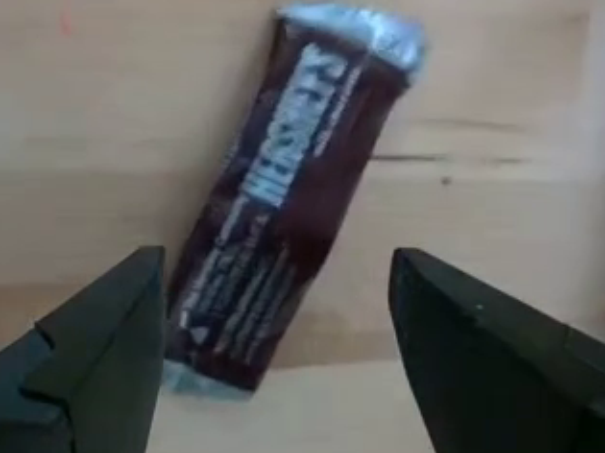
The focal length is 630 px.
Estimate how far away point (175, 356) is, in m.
0.127
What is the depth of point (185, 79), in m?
0.126
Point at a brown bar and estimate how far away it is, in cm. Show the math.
Location: (279, 229)
Endpoints: (208, 394), (360, 8)
Size in the image = √((360 - 208)² + (394 - 8)²) = 415 px
Real size ≈ 8.6 cm
Depth = focal length · real size / size in the image = 630 · 8.6 / 415 = 13.1 cm
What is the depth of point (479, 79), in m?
0.145
